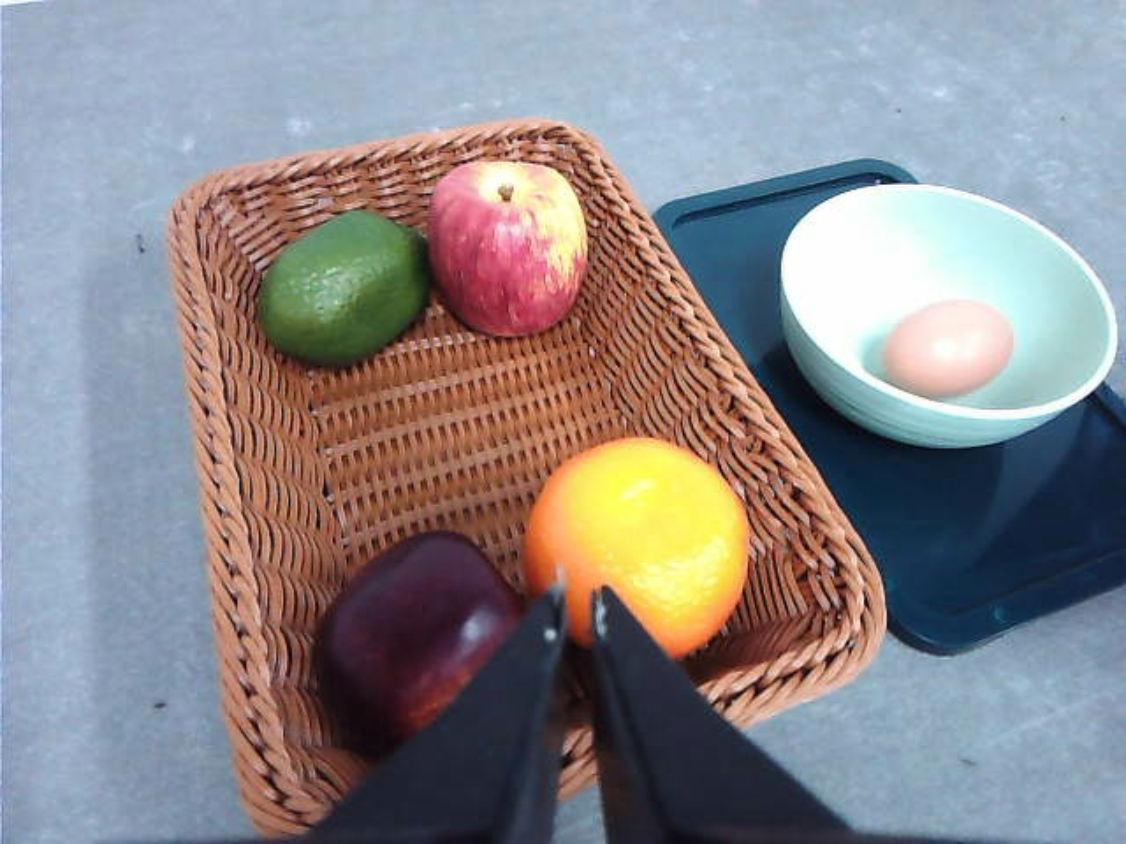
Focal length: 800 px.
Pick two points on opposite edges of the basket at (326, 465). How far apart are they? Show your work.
Real size ≈ 19.7 cm
Edges: (202, 514), (755, 383)
Apparent size = √((755 − 202)² + (514 − 383)²) = 568 px
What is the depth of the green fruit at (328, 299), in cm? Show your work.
Real size ≈ 7.8 cm
Edges: (271, 338), (421, 238)
Apparent size = √((421 − 271)² + (338 − 238)²) = 180 px
Distance from the camera = focal length × real size ÷ apparent size = 800 × 7.8 ÷ 180 = 34.7 cm
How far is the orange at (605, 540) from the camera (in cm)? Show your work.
Real size ≈ 7.3 cm
Edges: (526, 531), (746, 557)
Apparent size = √((746 − 526)² + (557 − 531)²) = 222 px
Distance from the camera = focal length × real size ÷ apparent size = 800 × 7.3 ÷ 222 = 26.3 cm
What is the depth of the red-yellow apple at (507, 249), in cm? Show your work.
Real size ≈ 7.5 cm
Edges: (507, 162), (507, 334)
Apparent size = 334 − 162 = 172 px
Distance from the camera = focal length × real size ÷ apparent size = 800 × 7.5 ÷ 172 = 34.9 cm
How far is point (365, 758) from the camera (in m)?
0.24
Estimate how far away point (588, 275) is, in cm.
38.3
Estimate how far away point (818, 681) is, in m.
0.23
